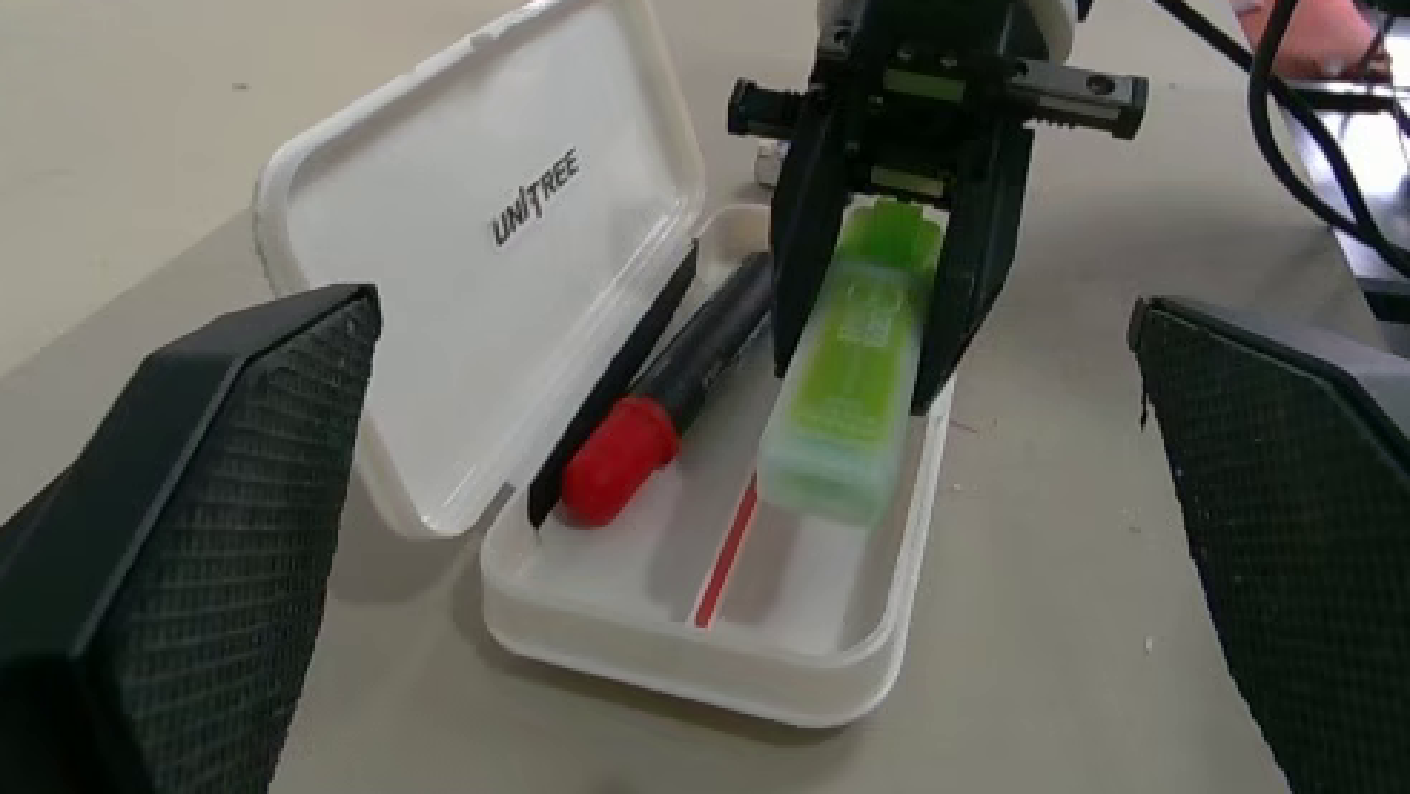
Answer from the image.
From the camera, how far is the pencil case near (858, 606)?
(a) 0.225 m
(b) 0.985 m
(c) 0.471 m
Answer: (a) 0.225 m
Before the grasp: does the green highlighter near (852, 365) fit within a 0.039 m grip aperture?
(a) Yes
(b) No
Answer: (a) Yes
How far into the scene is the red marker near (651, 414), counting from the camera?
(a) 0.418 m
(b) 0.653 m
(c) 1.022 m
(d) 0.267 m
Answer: (d) 0.267 m
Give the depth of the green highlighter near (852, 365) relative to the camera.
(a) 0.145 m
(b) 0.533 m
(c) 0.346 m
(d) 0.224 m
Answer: (d) 0.224 m
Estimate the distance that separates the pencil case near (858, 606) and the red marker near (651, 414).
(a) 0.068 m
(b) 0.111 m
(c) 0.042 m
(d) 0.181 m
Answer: (a) 0.068 m
